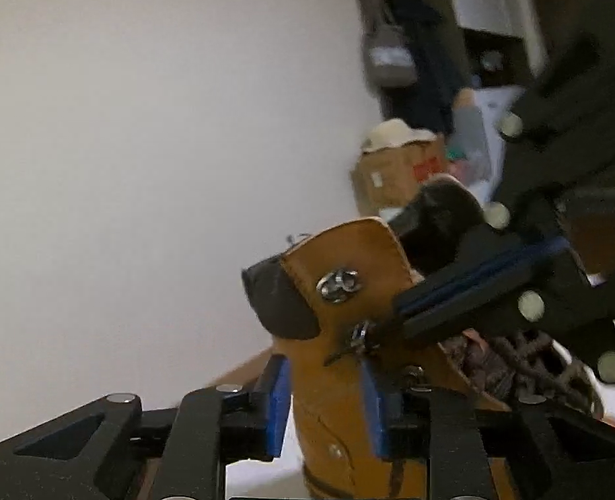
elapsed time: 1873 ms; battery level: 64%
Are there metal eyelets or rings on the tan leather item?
Yes, there are.
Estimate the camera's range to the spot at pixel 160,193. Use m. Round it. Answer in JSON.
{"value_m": 1.5}
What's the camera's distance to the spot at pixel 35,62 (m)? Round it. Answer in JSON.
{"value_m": 1.2}
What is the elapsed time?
1873 ms
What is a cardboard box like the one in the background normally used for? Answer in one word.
Storage
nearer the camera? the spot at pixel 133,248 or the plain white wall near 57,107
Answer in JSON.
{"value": "plain white wall near 57,107"}
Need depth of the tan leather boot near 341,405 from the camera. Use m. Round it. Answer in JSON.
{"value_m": 0.2}
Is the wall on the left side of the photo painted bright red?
No, the wall is a plain pale colour.
